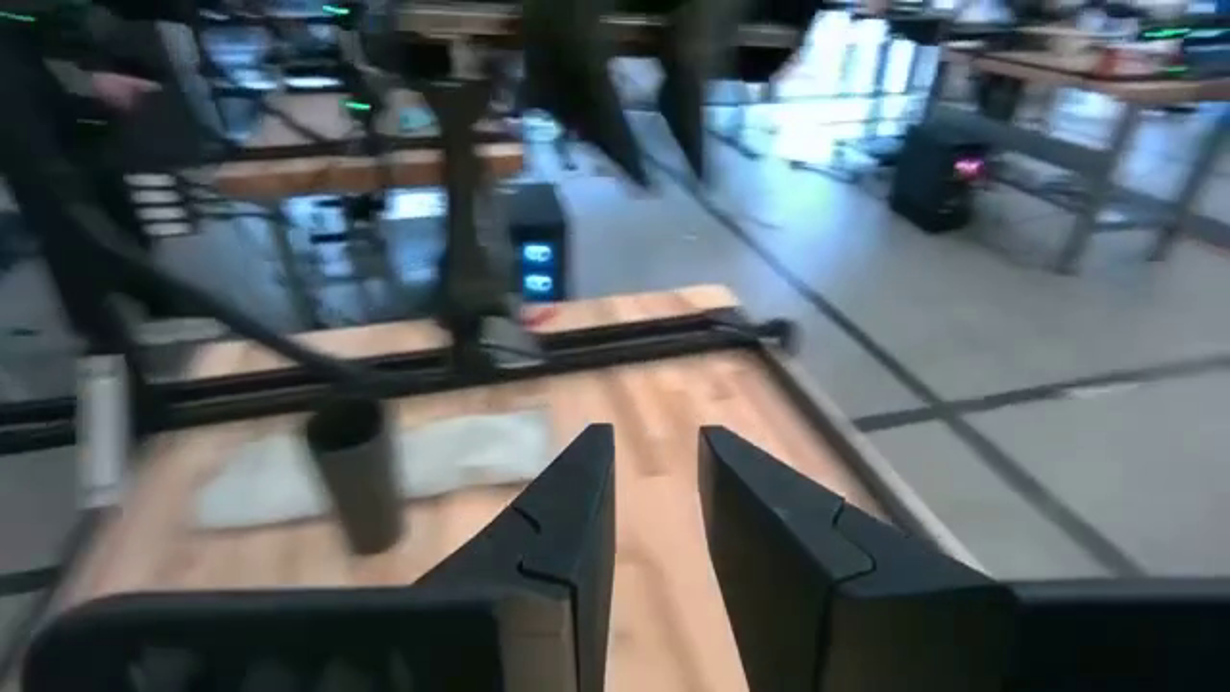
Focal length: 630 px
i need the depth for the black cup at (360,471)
I'd say 50.0 cm.
